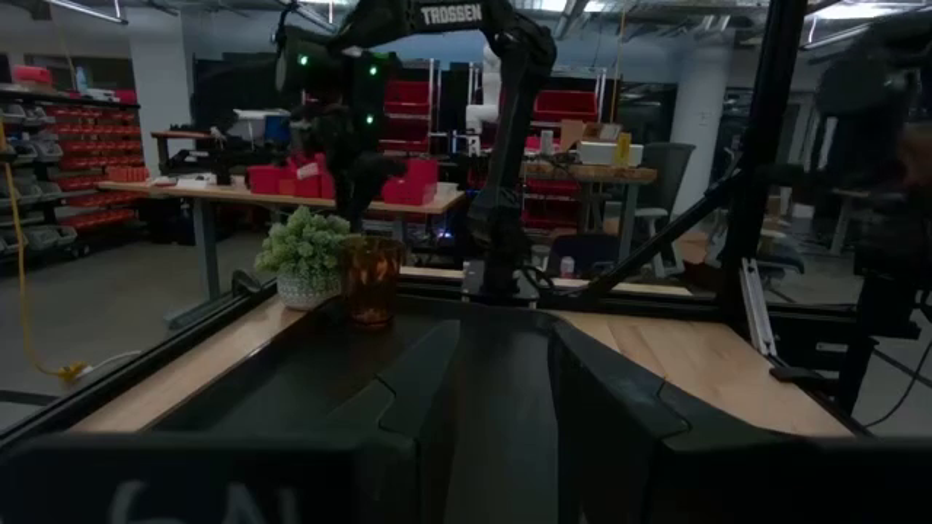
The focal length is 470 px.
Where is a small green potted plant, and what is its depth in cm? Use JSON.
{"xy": [299, 253], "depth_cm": 67.2}
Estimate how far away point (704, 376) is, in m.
0.571
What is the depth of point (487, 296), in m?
0.772
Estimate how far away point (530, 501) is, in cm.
38.1
